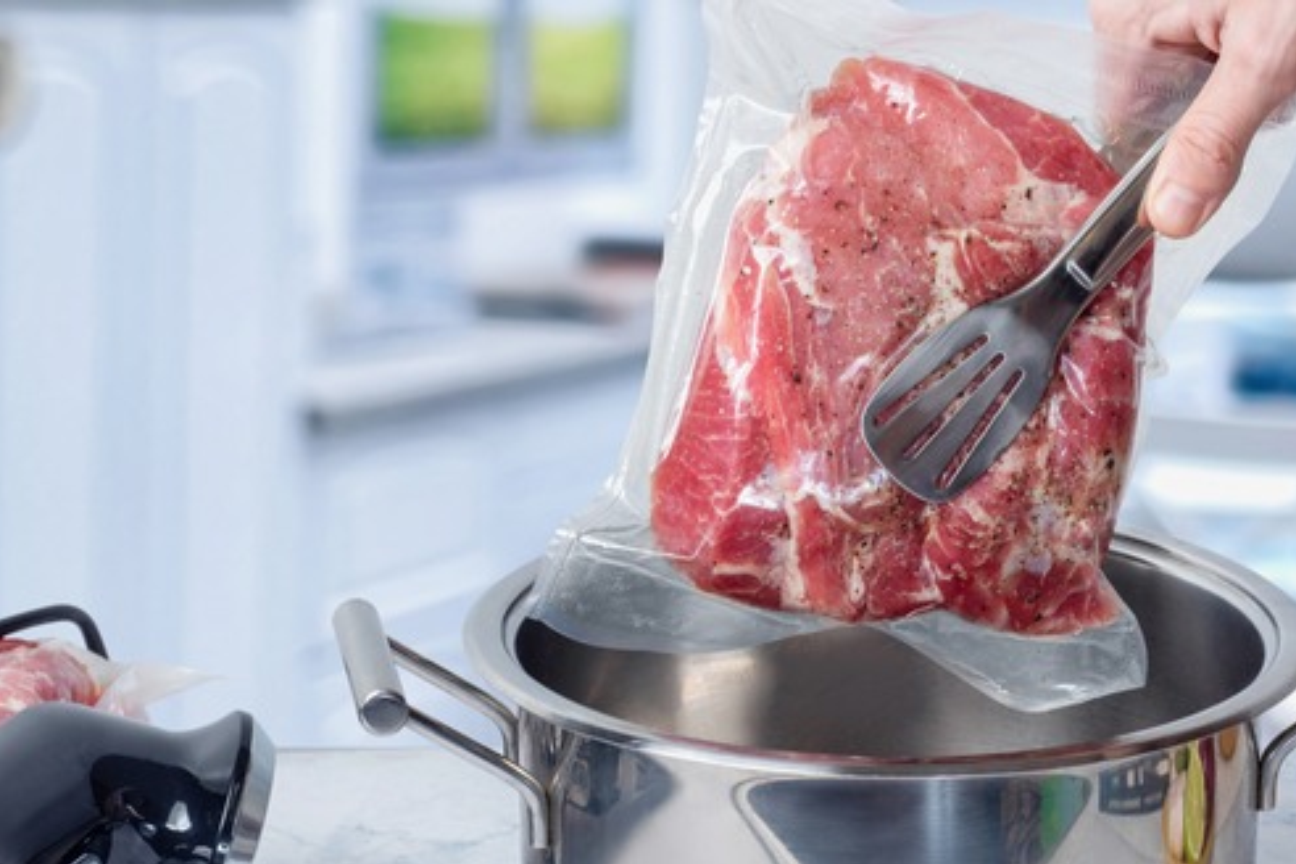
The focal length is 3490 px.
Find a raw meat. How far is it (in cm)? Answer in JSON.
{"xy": [846, 317], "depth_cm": 110.4}
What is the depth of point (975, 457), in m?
1.112
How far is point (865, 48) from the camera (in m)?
1.135
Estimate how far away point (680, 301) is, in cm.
115.5
